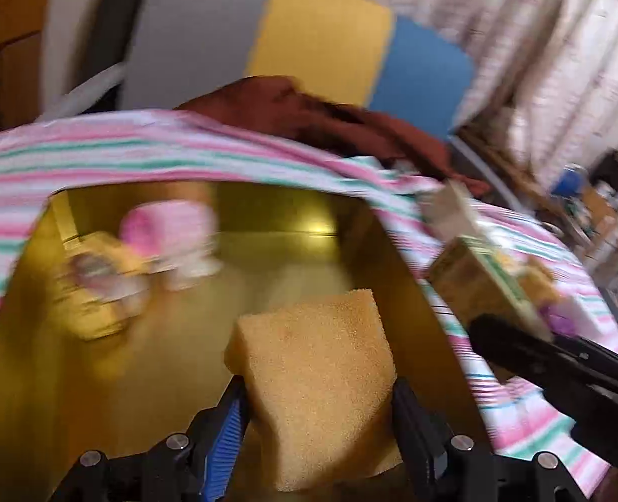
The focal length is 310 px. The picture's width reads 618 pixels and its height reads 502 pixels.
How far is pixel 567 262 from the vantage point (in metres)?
0.601

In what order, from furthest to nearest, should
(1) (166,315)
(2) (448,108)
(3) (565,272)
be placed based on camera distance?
(2) (448,108) > (3) (565,272) > (1) (166,315)

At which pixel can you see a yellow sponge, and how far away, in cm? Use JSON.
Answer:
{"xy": [320, 386], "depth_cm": 9.5}

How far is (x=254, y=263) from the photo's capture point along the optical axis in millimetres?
242

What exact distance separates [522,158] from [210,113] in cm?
129.8

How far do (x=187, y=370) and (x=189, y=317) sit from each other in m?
0.039

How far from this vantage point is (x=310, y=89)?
0.842 metres

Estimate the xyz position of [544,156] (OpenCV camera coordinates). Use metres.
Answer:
(1.279, -0.589, 1.285)

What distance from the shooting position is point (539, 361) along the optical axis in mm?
91

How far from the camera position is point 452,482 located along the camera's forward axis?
0.055 meters

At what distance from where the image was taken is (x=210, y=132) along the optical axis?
387 millimetres

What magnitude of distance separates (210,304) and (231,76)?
2.637 feet

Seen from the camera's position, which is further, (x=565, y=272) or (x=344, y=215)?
(x=565, y=272)

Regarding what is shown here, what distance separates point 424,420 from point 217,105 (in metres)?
0.531

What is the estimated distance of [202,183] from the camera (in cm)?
22.2

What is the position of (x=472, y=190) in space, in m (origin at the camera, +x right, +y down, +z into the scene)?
(0.391, -0.161, 0.663)

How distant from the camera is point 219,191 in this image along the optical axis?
0.230 m
